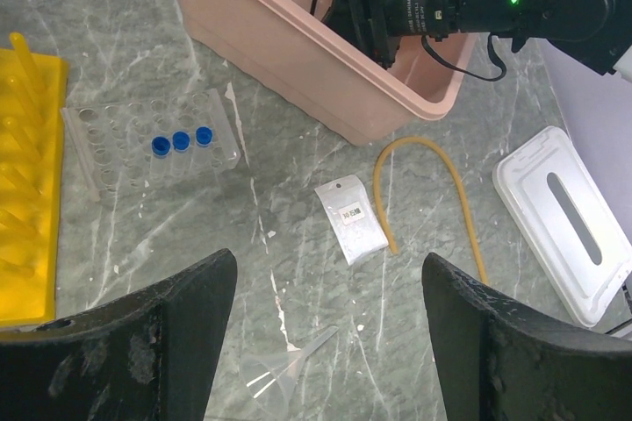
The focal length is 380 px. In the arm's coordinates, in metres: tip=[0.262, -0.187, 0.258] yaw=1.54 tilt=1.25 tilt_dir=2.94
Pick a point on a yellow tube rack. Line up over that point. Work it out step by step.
Yellow tube rack: pixel (12, 175)
Spot straight below the gripper: (221, 303)
Offset right in the image ≈ -0.160 m
Offset up in the image ≈ 0.074 m
Image right, in the arm's axes = (cos(yaw), sin(yaw)) = (cos(1.54), sin(1.54)) = (0.031, 1.000)
Image up, in the arm's axes = (-sin(yaw), cos(yaw)) = (-1.000, 0.031)
Move = offset right × image right + offset up × image up = -0.160 × (0.031, 1.000) + 0.074 × (-1.000, 0.031) = (-0.079, -0.158) m
Target = tip + move = (0.262, -0.187) + (-0.079, -0.158) = (0.183, -0.345) m
Distance to move = √((-0.079)² + (-0.158)²) = 0.177 m
Already lined up (within 0.02 m)? 0.177 ≥ 0.02, so no
